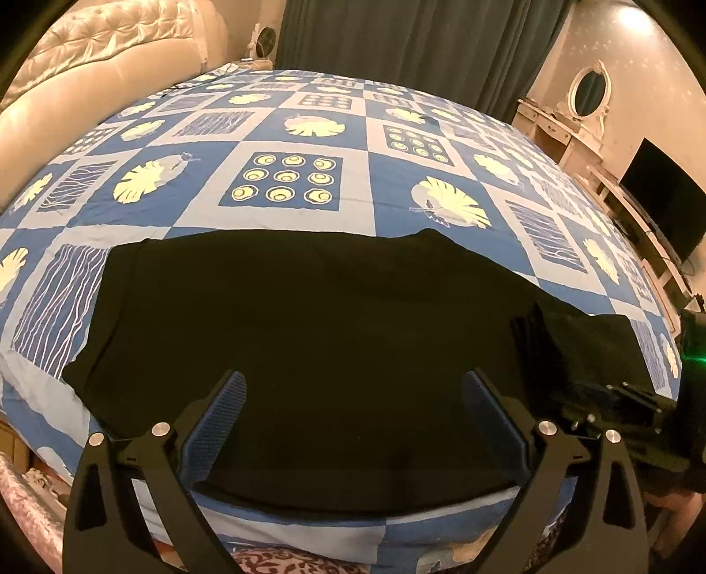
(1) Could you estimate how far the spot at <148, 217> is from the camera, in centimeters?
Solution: 24.8 cm
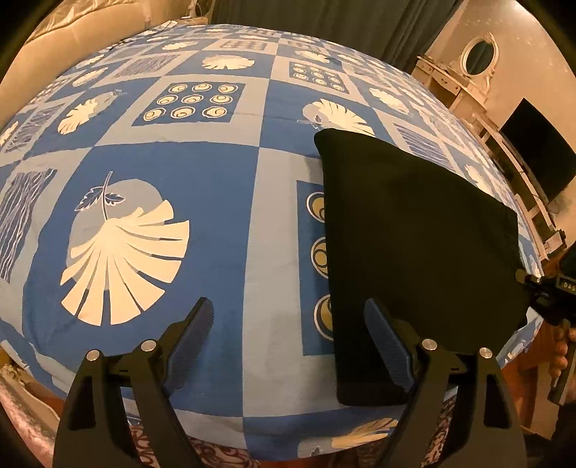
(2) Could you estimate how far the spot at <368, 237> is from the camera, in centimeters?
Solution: 16.0 cm
